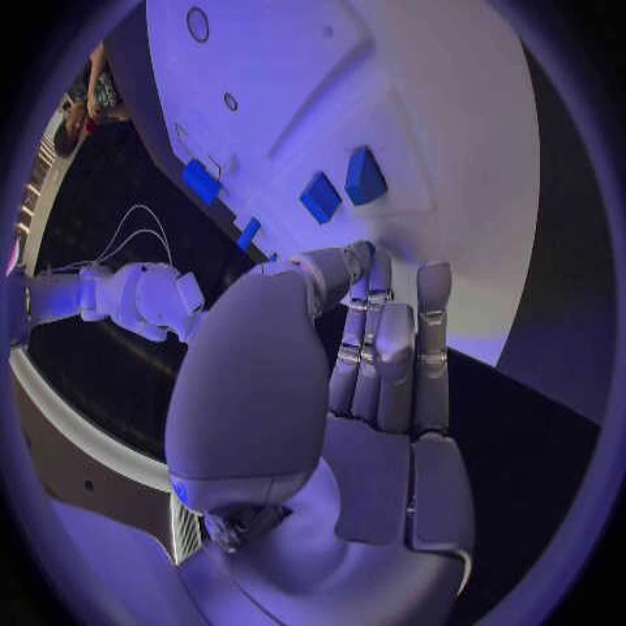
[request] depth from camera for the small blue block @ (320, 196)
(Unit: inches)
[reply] 4 inches
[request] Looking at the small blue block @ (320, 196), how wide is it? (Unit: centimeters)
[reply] 2 centimeters
